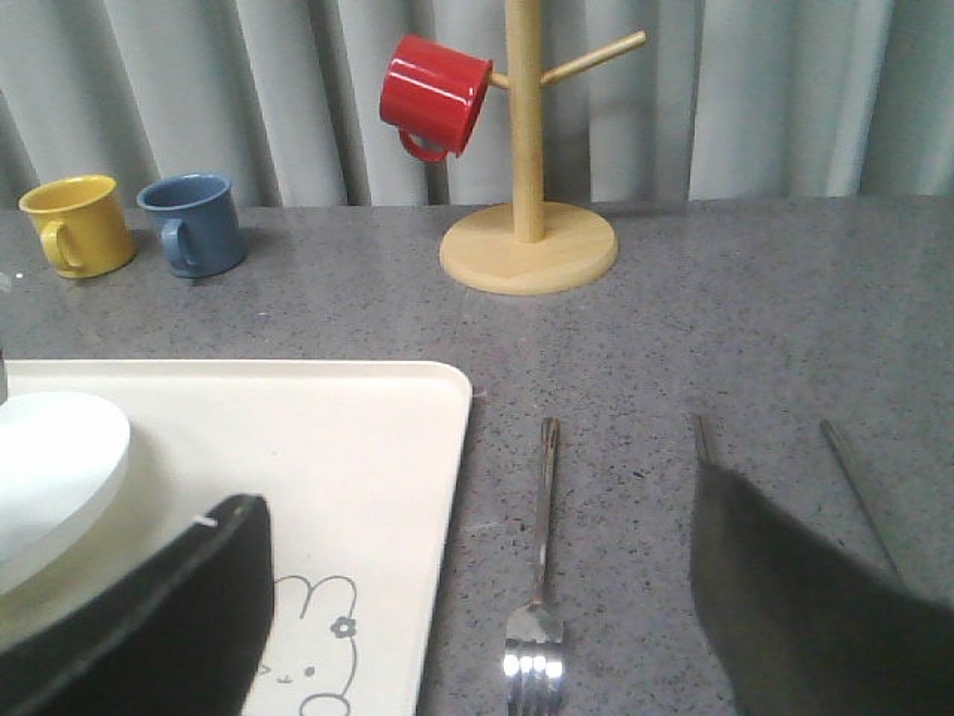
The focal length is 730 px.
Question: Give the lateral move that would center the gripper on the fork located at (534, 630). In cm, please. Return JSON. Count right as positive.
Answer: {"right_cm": 2}

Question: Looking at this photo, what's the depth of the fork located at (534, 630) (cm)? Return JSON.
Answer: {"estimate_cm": 33}

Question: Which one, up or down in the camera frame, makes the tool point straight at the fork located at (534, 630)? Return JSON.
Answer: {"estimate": "down"}

